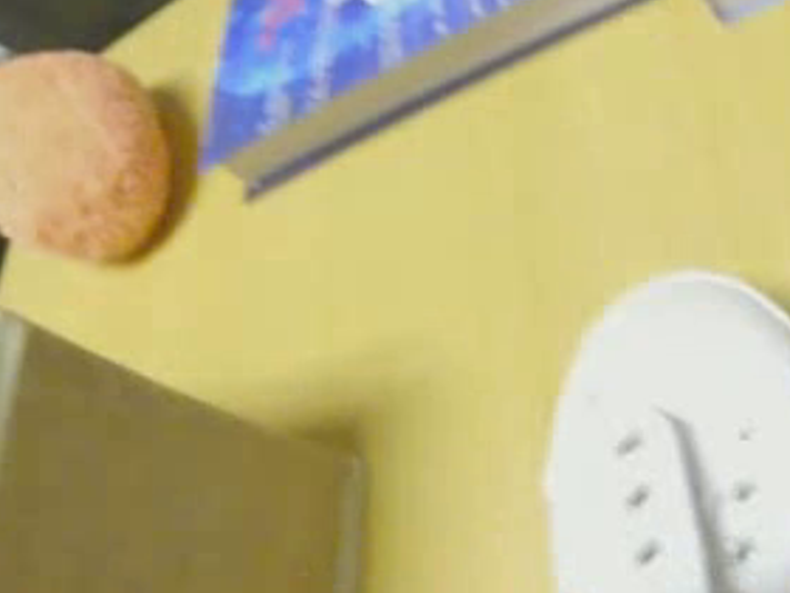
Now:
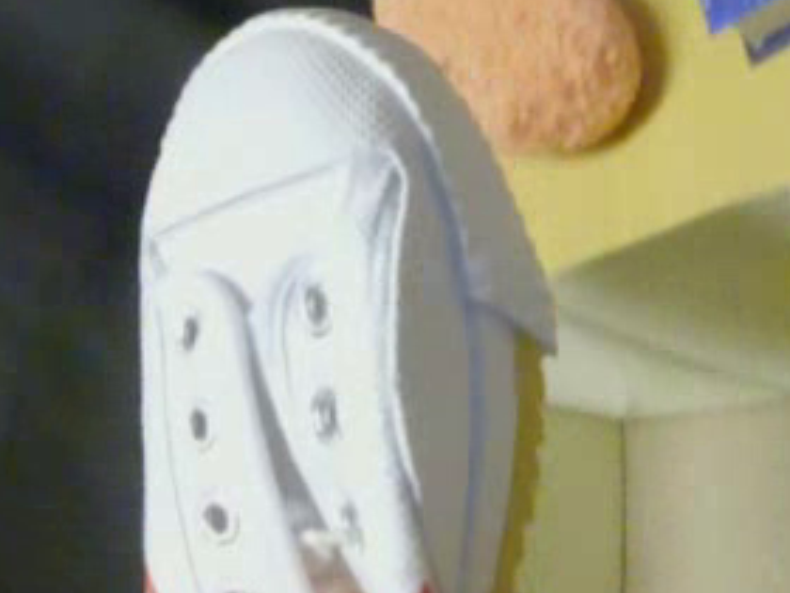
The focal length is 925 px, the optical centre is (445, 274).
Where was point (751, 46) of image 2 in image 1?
[248, 185]
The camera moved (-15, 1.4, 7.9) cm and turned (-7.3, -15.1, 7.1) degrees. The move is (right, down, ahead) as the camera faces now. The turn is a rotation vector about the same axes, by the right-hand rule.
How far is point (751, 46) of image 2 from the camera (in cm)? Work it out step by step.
In image 1: (248, 185)
Lens distortion: too large to triangulate
Depth ≈ 45.7 cm
